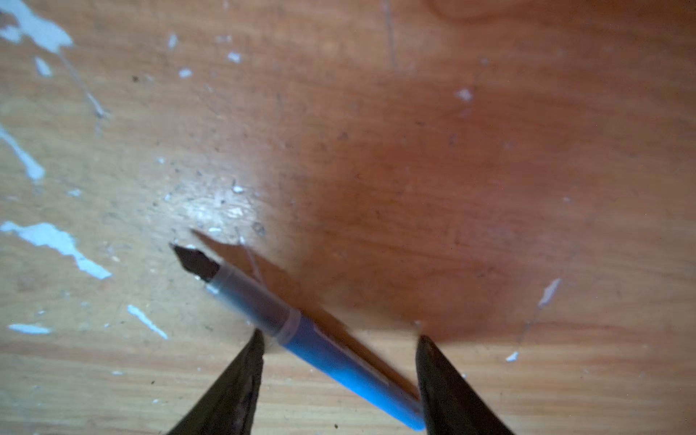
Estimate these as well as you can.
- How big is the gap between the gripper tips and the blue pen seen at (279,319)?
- about 2.7cm
